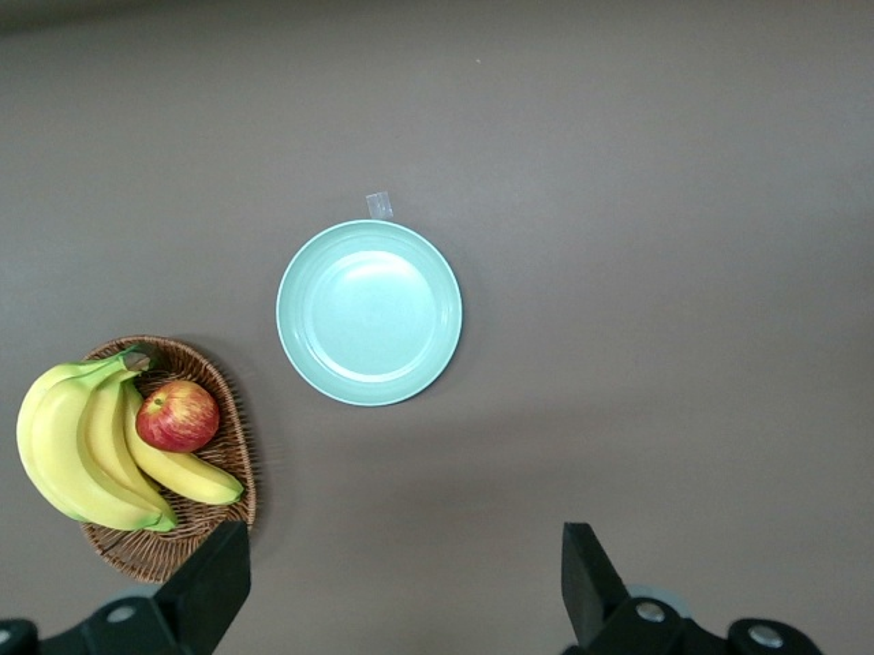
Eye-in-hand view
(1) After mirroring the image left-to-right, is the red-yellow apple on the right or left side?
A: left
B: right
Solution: B: right
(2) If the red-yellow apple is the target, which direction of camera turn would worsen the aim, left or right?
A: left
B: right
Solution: B: right
